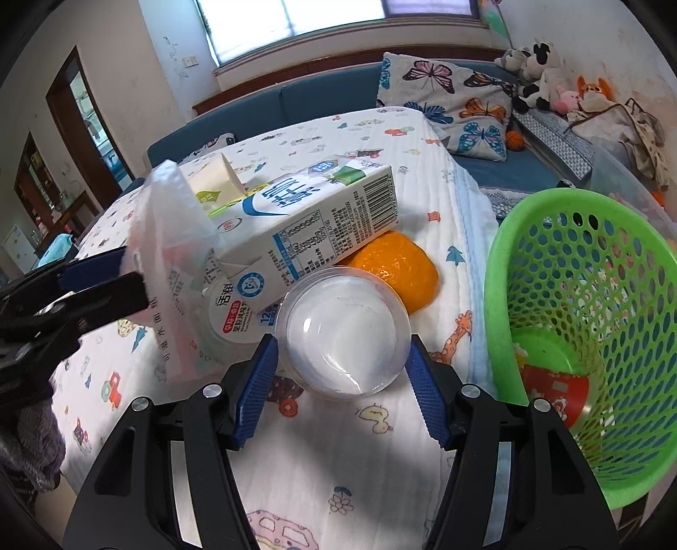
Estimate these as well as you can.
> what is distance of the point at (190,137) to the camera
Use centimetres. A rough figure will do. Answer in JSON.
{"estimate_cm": 120}
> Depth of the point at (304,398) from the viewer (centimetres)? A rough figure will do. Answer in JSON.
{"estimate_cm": 13}
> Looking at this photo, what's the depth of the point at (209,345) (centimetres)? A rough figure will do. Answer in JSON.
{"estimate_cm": 13}
